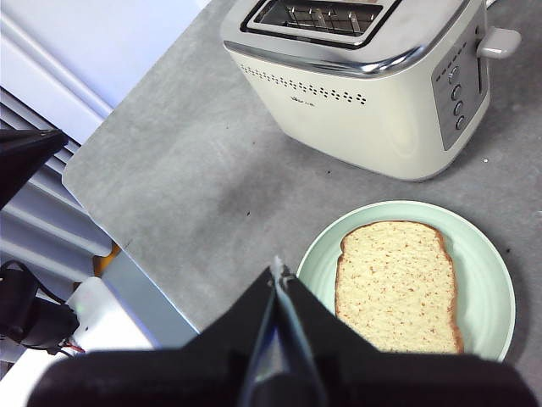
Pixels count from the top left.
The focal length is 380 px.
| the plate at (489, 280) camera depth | 34.2 centimeters |
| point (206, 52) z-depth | 77.3 centimeters |
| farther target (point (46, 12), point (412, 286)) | point (46, 12) |
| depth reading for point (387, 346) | 34.2 centimeters |
